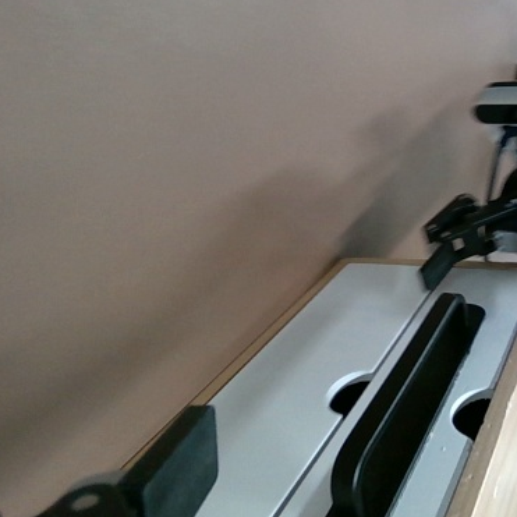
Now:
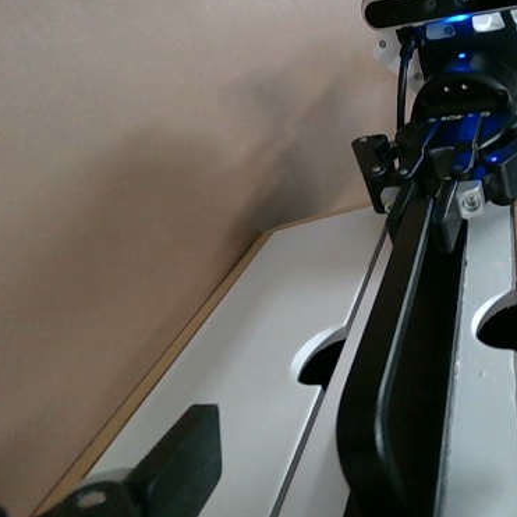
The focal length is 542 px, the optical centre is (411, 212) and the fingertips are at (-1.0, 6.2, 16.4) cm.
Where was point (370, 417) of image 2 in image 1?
[355, 463]
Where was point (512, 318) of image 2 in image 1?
[484, 408]
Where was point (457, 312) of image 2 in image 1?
[446, 393]
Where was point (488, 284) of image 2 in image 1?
[477, 376]
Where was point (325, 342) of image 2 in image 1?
[355, 379]
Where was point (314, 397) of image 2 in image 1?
[334, 424]
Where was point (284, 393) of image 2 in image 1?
[317, 414]
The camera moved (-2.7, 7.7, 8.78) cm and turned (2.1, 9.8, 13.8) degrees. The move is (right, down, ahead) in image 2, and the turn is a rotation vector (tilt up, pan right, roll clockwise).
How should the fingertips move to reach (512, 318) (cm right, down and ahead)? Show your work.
Match in image 1: (484, 408)
Lens distortion: small
With the camera's turn undone = (484, 408) rotated by (-2.1, -9.8, -13.8) degrees = (439, 415)
Shift in y = 415 - 318 = 97 px
Pixels from centre = 415 - 212 = 203 px
Depth = (focal length * move down - pixels from centre * move ahead) / shift = (542 * 7.7 - 203 * 8.78) / 97 = (4173.4 - 1782.34) / 97 = 2391.06 / 97 = 24.7 cm
Right of the camera = (x - centre x) * depth / focal length = (512 - 411) * 24.7 / 542 = 4.6 cm
Down from the camera = (y - centre y) * depth / focal length = (318 - 212) * 24.7 / 542 = 4.8 cm
Offset = (right, down, depth) - fingertips = (4.6, 4.8, 24.7) - (-1.0, 6.2, 16.4) = (5.6, -1.4, 8.3) cm
Between the fingers? no
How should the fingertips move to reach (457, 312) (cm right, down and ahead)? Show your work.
Match in image 1: (446, 393)
Lens distortion: small
With the camera's turn undone = (446, 393) rotated by (-2.1, -9.8, -13.8) degrees = (399, 412)
Shift in y = 412 - 312 = 100 px
Pixels from centre = 412 - 212 = 200 px
Depth = (focal length * move down - pixels from centre * move ahead) / shift = (542 * 7.7 - 200 * 8.78) / 100 = (4173.4 - 1756) / 100 = 2417.4 / 100 = 24.2 cm
Right of the camera = (x - centre x) * depth / focal length = (457 - 411) * 24.2 / 542 = 2.1 cm
Down from the camera = (y - centre y) * depth / focal length = (312 - 212) * 24.2 / 542 = 4.5 cm
Offset = (right, down, depth) - fingertips = (2.1, 4.5, 24.2) - (-1.0, 6.2, 16.4) = (3.1, -1.7, 7.8) cm
Between the fingers? no
